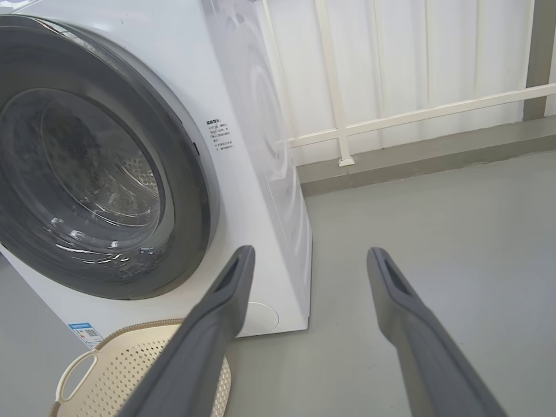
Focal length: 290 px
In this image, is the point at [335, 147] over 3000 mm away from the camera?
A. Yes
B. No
B.
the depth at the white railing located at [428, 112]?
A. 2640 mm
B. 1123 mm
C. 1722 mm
B.
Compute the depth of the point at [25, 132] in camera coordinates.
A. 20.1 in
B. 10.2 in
A.
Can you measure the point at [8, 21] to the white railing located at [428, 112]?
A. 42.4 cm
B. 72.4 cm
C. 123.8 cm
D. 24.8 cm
C.
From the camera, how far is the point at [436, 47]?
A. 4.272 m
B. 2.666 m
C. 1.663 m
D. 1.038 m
D.
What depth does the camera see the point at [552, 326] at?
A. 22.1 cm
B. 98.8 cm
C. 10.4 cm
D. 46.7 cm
D.
